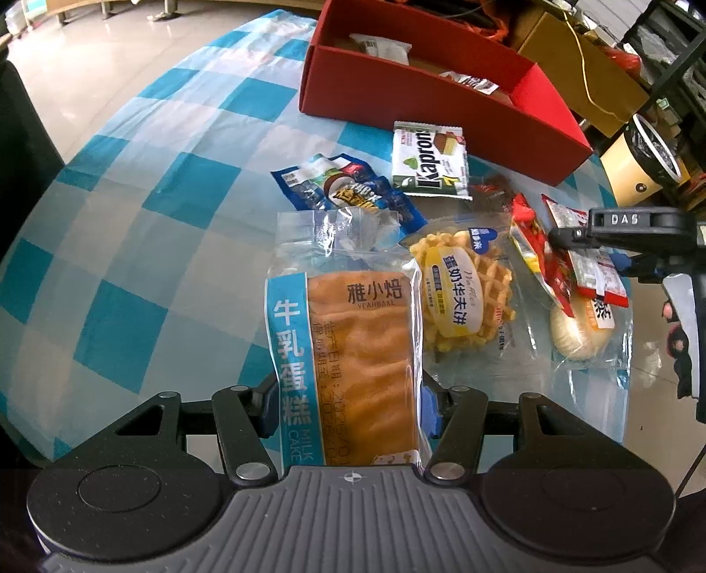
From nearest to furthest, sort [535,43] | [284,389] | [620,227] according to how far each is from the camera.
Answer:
[284,389] < [620,227] < [535,43]

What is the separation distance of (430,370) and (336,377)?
9.7cm

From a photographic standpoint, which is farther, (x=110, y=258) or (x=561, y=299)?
(x=561, y=299)

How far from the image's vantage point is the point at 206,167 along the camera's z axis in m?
0.209

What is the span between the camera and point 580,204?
0.311 meters

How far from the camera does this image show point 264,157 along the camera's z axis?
0.223 metres

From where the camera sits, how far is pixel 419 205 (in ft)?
0.777

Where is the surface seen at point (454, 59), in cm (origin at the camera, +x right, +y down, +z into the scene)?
(13.0, -30.5, 32.6)

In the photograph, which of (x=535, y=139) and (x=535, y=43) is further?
(x=535, y=43)

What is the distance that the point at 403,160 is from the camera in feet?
0.742

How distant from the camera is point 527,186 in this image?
0.290 metres

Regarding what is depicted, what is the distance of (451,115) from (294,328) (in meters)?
0.224

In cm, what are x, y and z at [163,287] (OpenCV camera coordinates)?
(-11.5, -0.7, 17.7)

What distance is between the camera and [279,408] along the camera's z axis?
0.121m

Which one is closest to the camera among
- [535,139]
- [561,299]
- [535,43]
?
[561,299]

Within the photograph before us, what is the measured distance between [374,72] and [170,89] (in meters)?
0.193

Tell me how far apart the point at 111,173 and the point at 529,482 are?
11.52 inches

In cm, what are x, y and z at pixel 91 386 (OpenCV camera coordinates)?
(-15.7, 5.3, 14.8)

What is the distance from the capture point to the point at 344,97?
22.9 cm

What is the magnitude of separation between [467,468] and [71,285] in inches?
9.38

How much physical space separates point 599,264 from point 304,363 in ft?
0.831

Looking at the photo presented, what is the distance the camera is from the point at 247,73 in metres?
0.255

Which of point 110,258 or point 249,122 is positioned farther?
point 249,122
